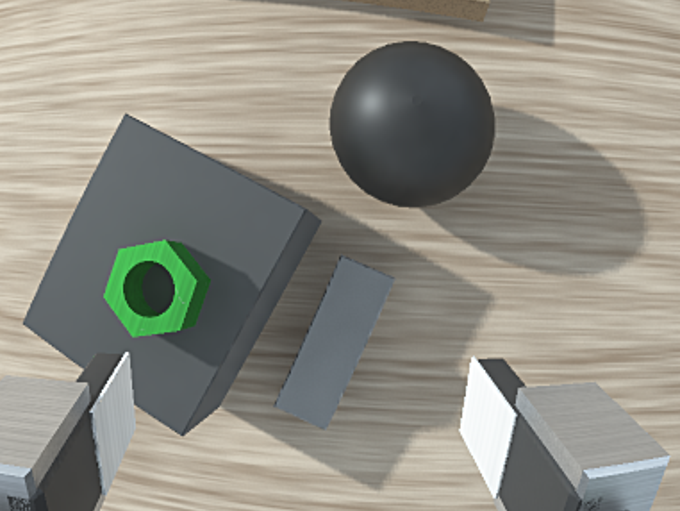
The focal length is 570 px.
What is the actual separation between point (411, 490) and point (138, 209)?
0.576 feet

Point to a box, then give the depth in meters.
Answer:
(218, 238), 0.208 meters

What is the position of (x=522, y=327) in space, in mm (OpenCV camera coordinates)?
(83, 33, 251)

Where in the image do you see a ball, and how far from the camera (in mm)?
(413, 124), 191 mm

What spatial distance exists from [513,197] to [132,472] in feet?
0.751

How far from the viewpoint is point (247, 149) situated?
262 millimetres

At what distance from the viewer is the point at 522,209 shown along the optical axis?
25.2 cm

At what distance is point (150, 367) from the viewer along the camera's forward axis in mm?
209

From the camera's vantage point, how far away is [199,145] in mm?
264

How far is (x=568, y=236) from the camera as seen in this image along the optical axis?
250mm

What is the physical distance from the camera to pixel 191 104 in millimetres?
265

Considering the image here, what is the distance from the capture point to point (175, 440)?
26.1 centimetres

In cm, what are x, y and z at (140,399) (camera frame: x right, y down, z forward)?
(-7.7, 5.7, 20.9)

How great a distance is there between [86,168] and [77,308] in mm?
90

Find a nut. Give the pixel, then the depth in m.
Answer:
(134, 301), 0.200 m

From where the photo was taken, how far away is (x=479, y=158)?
8.07 inches

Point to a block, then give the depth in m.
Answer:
(334, 342), 0.240 m
